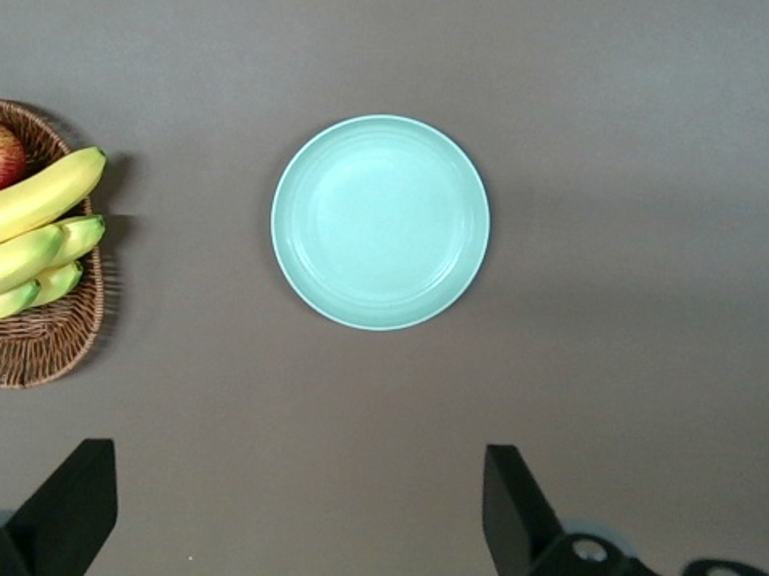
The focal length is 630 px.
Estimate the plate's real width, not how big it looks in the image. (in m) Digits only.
0.201
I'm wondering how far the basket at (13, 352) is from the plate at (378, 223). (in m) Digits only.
0.383
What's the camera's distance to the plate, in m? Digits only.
0.592
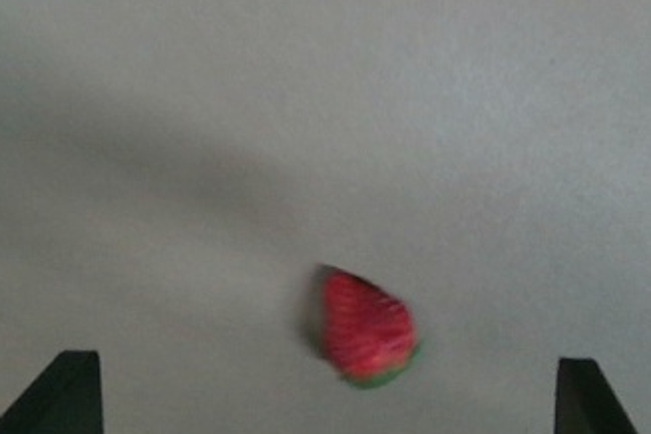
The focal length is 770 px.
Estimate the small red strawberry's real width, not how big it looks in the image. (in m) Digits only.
0.032
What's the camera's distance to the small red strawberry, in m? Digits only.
0.263
